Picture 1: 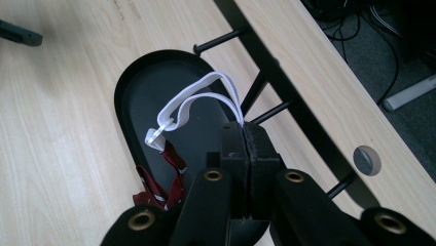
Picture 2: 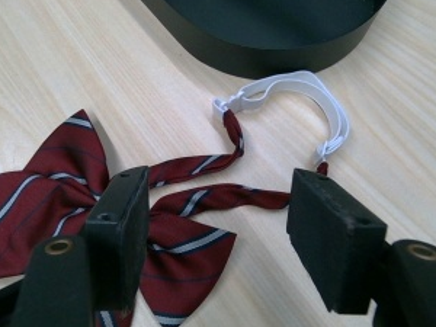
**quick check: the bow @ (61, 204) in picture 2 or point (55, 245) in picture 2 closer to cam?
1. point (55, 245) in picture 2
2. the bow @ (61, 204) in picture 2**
1.

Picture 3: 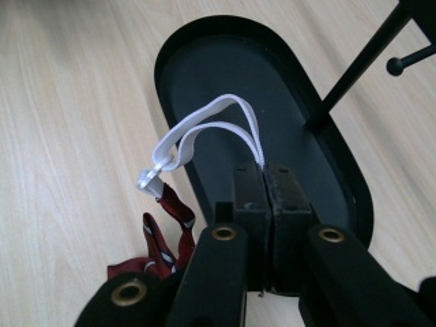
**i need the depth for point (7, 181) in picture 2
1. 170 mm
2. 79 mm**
1.

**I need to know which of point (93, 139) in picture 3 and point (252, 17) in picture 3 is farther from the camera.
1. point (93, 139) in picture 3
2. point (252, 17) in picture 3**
2.

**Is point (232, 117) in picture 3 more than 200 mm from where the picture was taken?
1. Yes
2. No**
1.

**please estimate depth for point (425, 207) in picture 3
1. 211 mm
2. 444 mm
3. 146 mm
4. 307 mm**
4.

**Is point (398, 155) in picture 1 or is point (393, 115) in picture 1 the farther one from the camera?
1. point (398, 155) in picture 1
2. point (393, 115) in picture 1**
2.

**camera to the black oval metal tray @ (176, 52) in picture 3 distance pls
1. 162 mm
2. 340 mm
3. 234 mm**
2.

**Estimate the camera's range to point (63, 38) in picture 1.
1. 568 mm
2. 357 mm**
2.

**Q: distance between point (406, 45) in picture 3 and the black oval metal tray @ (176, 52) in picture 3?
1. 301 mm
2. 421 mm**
1.

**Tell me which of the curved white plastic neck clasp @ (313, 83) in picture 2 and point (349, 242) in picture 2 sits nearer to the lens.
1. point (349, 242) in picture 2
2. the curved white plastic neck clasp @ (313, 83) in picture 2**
1.

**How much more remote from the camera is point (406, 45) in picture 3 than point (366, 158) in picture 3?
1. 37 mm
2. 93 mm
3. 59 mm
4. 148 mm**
3.

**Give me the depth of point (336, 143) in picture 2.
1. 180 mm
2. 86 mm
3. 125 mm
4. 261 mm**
1.

